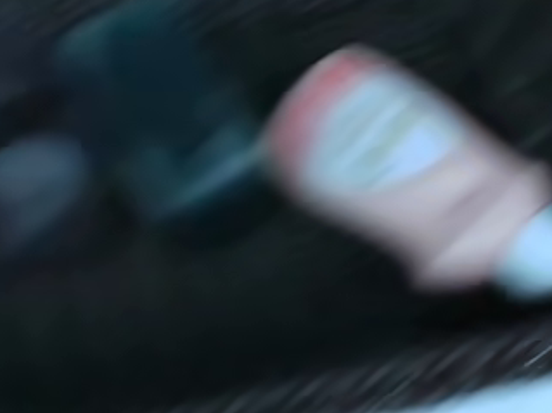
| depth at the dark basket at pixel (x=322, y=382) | 27.7 cm. |
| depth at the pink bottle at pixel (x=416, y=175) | 33.4 cm. |
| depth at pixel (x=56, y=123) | 38.7 cm. |
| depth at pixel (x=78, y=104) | 38.6 cm. |
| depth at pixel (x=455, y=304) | 36.5 cm. |
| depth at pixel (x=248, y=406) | 27.5 cm. |
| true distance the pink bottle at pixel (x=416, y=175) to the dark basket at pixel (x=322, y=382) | 8.6 cm. |
